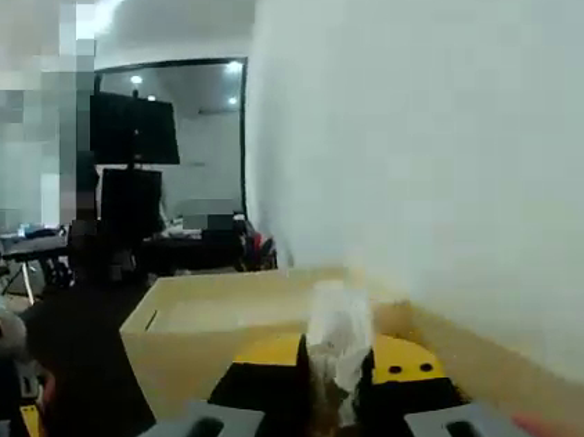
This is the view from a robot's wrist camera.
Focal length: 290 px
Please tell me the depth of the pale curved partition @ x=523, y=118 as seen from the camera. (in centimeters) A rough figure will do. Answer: 11 cm.
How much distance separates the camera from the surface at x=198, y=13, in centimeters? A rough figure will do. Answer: 177 cm.
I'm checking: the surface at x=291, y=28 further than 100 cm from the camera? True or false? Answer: False.
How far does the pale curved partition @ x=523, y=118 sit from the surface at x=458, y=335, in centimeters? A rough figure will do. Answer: 15 cm.
